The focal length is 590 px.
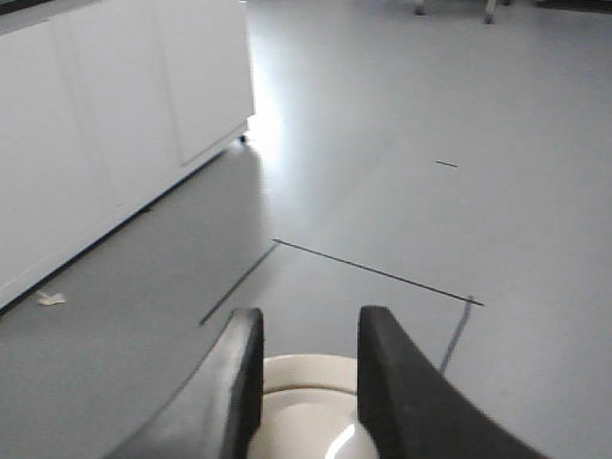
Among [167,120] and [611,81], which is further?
[611,81]

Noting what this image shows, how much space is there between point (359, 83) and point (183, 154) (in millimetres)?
1250

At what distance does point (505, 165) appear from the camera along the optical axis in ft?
7.368

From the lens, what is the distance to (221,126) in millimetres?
2297

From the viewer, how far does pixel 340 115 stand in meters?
2.692

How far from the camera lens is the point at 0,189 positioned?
59.67 inches

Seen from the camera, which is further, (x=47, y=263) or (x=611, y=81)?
(x=611, y=81)

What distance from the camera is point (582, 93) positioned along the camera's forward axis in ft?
9.176

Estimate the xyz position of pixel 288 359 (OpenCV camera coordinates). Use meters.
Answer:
(-0.004, 0.029, 0.133)

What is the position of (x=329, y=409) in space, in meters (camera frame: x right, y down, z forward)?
(0.004, 0.030, 0.099)

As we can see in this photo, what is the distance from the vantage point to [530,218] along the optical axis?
1.940m

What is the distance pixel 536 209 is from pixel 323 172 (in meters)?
0.763

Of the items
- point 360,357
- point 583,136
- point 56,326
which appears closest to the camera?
point 360,357

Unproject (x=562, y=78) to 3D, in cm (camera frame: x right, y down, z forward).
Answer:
(129.6, -76.7, 298.4)

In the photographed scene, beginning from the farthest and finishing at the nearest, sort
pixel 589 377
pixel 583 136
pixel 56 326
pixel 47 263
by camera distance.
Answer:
1. pixel 583 136
2. pixel 47 263
3. pixel 56 326
4. pixel 589 377

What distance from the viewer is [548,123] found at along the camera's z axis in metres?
2.534

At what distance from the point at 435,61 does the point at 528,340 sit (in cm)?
214.5

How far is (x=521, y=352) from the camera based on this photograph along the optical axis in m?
1.455

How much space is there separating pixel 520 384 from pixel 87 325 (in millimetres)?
1095

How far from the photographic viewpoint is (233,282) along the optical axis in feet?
5.619

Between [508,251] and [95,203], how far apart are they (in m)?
1.266

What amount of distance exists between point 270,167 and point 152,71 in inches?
23.63

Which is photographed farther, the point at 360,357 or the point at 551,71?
the point at 551,71
